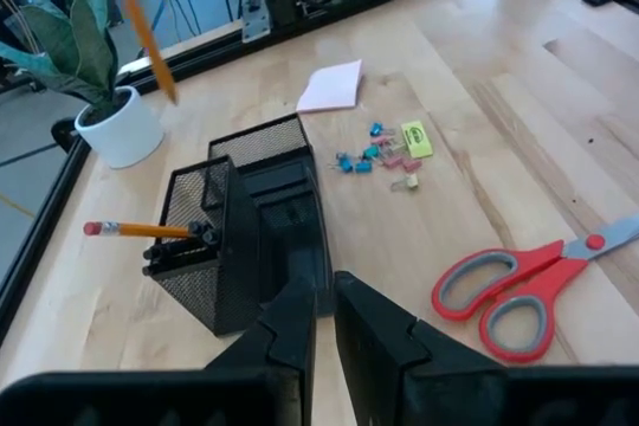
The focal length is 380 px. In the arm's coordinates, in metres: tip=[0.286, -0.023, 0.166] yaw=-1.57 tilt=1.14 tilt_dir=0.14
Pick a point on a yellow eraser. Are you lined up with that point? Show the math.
Yellow eraser: pixel (414, 134)
Going straight down, the gripper lands: below the image
Offset right in the image ≈ 0.078 m
Offset up in the image ≈ 0.265 m
Image right, in the arm's axes = (cos(yaw), sin(yaw)) = (cos(-1.57), sin(-1.57)) = (0.001, -1.000)
Image up, in the arm's axes = (-sin(yaw), cos(yaw)) = (1.000, 0.001)
Move = offset right · image right + offset up · image up = 0.078 · (0.001, -1.000) + 0.265 · (1.000, 0.001) = (0.265, -0.078) m
Target = tip + move = (0.286, -0.023) + (0.265, -0.078) = (0.551, -0.101) m
Length of the move = √(0.265² + (-0.078)²) = 0.276 m
Lined up (within 0.02 m)? 0.276 ≥ 0.02, so no
